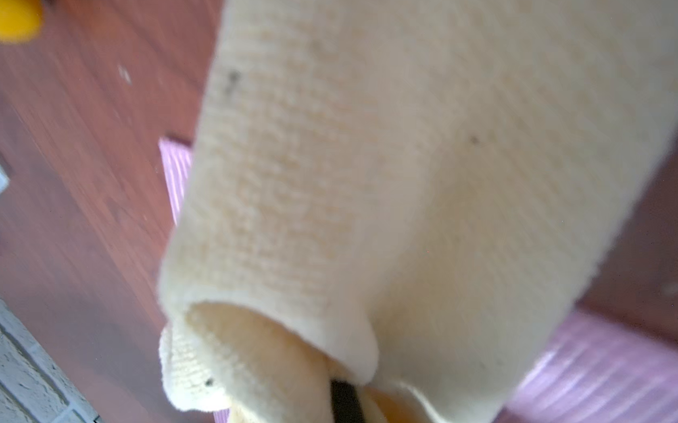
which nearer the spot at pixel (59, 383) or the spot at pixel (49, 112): spot at pixel (49, 112)
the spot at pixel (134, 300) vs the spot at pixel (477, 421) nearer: spot at pixel (477, 421)
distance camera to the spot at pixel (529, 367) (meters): 0.074
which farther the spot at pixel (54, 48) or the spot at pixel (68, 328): spot at pixel (68, 328)
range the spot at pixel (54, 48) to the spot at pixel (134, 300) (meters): 0.141
